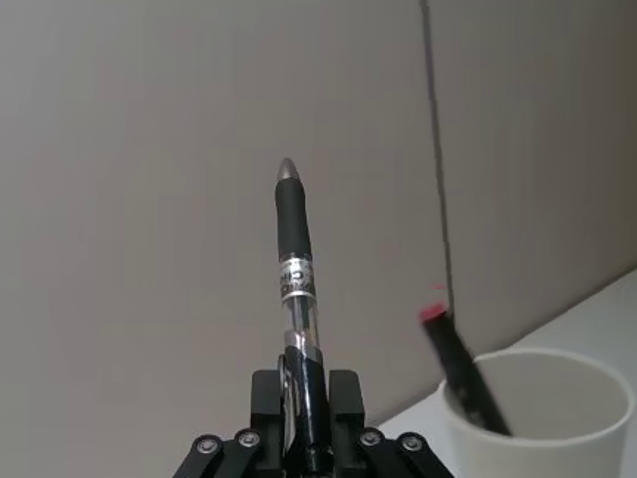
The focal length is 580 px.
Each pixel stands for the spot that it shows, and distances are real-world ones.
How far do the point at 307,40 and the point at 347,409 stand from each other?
0.294 meters

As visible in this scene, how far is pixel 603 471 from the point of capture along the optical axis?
259 millimetres

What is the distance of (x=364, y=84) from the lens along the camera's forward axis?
0.430 meters

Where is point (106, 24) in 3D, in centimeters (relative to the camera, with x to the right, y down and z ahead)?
(-11.5, -11.6, 31.2)

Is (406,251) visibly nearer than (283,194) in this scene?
No

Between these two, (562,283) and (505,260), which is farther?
(562,283)

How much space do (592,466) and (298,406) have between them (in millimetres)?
161

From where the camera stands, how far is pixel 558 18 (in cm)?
56.4

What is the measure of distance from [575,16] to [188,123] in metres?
0.425

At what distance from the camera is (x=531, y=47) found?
1.790 ft

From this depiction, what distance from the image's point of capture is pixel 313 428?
6.46 inches

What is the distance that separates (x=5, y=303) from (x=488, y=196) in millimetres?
407

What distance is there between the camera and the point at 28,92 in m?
0.291

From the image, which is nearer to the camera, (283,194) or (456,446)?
(283,194)

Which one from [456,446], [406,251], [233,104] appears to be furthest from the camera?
[406,251]

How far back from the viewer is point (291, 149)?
39.6 centimetres

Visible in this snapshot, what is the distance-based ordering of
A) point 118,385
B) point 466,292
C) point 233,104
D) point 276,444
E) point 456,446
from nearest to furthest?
point 276,444
point 456,446
point 118,385
point 233,104
point 466,292

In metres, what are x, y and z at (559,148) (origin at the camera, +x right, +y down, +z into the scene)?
(0.239, -0.090, 0.596)

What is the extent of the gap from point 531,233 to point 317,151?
0.279m

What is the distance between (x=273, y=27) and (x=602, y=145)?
16.80 inches

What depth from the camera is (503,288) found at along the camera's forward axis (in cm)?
56.8

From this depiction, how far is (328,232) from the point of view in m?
0.425

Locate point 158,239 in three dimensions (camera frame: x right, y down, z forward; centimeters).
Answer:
(-9.6, 0.1, 34.4)
